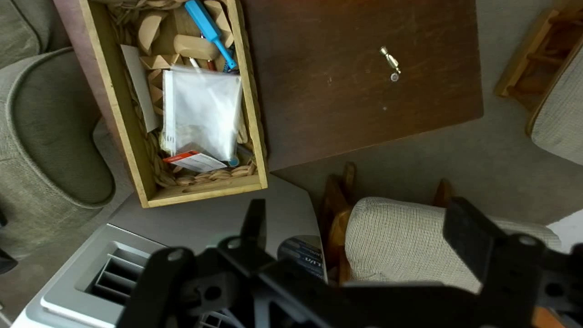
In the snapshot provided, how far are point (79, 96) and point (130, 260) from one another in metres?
0.340

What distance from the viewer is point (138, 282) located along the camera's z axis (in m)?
0.096

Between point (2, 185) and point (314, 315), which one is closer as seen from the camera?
point (314, 315)

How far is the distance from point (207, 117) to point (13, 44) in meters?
0.457

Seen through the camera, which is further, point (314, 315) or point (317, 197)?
point (317, 197)

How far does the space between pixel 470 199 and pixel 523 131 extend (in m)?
0.302

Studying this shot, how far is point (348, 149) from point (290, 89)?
150mm

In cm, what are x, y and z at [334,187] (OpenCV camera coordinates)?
(13.7, 6.9, 111.0)

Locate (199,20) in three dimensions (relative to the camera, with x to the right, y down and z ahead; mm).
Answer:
(-137, -214, 491)

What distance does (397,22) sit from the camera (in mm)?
552

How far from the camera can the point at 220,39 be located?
20.41 inches

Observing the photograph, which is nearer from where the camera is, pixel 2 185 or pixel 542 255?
pixel 542 255

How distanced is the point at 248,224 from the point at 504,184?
4.561ft

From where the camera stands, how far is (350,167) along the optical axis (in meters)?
1.183

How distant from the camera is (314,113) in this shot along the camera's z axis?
59.1 cm

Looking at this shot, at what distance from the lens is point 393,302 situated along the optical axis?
0.089m

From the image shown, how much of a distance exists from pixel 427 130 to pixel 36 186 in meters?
0.633

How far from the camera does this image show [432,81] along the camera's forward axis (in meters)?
0.584

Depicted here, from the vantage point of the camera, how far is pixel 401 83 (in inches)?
22.93

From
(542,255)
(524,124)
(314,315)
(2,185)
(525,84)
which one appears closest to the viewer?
(314,315)

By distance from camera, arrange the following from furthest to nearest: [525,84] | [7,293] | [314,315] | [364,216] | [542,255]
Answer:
[7,293] → [525,84] → [364,216] → [542,255] → [314,315]

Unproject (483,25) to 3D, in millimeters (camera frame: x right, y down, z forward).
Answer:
(614, -456, 1082)

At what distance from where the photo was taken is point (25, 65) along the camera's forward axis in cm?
57.6
